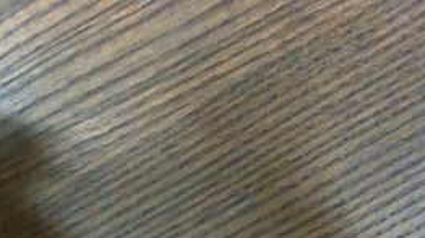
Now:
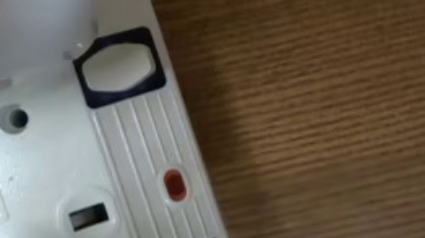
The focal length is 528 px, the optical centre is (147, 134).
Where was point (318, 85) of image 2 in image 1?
[267, 205]
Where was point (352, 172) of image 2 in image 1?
out of view
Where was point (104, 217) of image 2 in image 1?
out of view
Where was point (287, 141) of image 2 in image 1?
out of view
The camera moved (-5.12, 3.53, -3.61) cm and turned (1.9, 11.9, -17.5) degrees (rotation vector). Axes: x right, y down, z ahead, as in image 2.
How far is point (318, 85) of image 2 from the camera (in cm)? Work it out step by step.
Same point in image 1: (267, 205)
Lens distortion: small
With the camera's turn undone = (267, 205) rotated by (-1.9, -11.9, 17.5) degrees = (128, 237)
Disparity in x = 128 - 318 = -190 px
Pixels from centre = 128 - 147 = -19 px
Depth = (focal length * move right - pixels from centre * move ahead) / disparity = (528 * (-5.12) - (-19) * (-3.61)) / (-190) = (-2703.36 - 68.59) / (-190) = -2771.95 / (-190) = 14.6 cm
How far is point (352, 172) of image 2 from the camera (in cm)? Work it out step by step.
Same point in image 1: out of view, so can't triangulate
Depth ~ 14.7 cm
